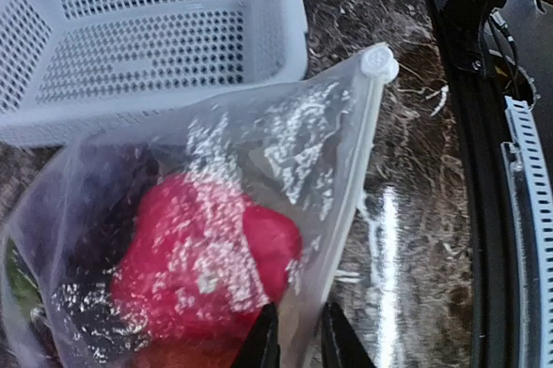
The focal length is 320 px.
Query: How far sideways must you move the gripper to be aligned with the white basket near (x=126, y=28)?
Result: left: 8.5in
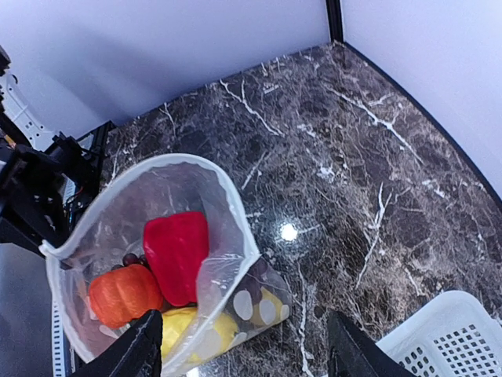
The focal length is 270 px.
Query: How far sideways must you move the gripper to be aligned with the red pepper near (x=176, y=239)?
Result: left: 2.3in
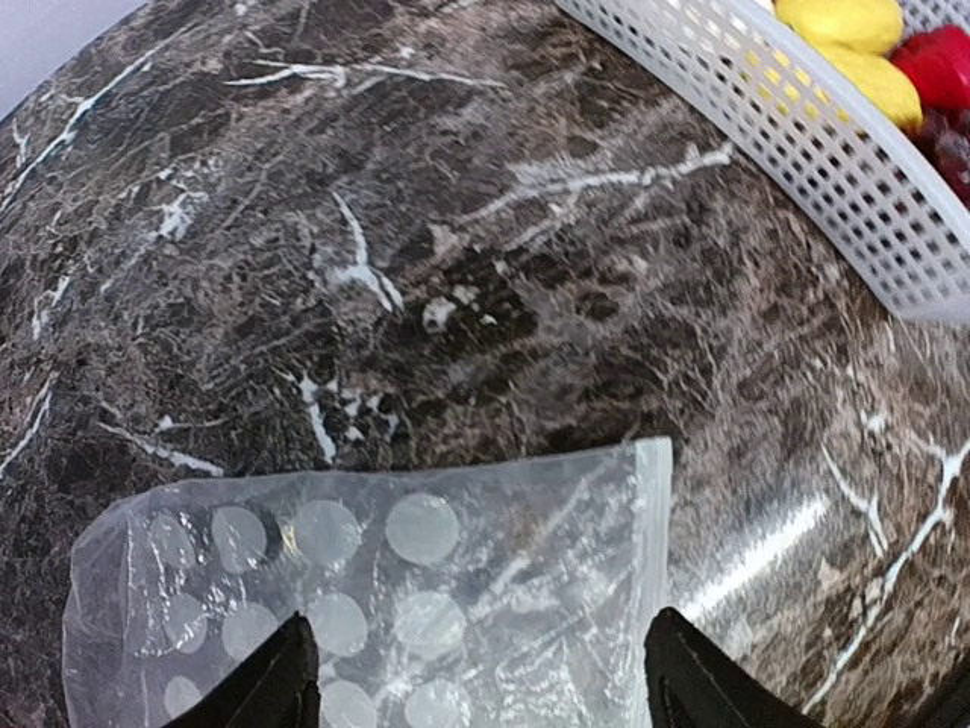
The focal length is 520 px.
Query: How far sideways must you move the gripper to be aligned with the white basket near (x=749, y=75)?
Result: right: 4.4in
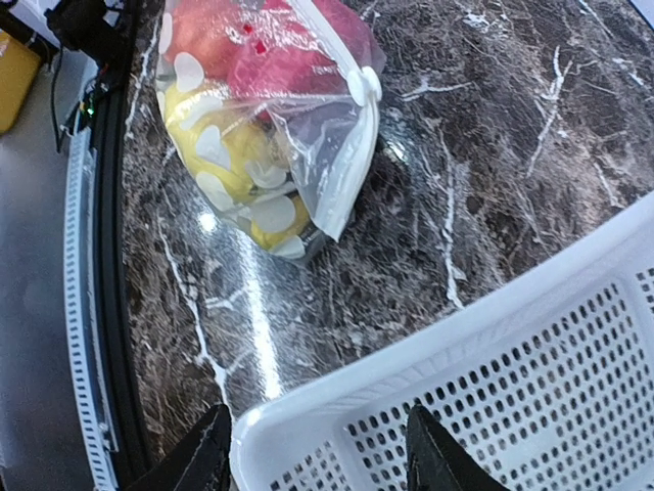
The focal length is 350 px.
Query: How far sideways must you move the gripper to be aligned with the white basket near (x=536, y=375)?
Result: right: 6.6in
